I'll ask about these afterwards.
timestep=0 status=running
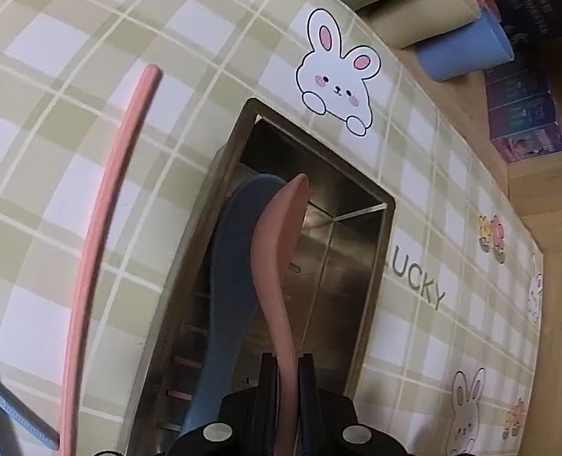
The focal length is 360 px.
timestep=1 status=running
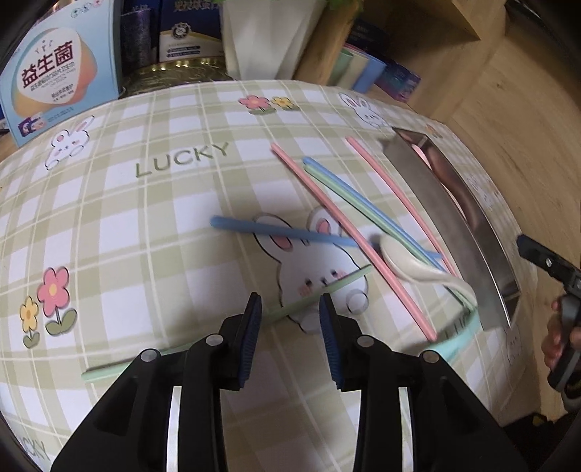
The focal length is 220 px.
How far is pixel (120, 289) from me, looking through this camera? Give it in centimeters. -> Roughly 11.2 cm from the viewpoint.
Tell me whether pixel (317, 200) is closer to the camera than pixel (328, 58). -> yes
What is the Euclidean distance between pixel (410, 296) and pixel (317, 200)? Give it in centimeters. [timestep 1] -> It's about 11.6 cm.
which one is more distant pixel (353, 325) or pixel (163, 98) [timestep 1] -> Pixel (163, 98) is further.
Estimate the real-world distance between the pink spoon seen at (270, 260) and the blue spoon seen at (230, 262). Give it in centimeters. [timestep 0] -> ~2.4 cm
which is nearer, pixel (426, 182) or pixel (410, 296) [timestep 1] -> Pixel (410, 296) is closer.
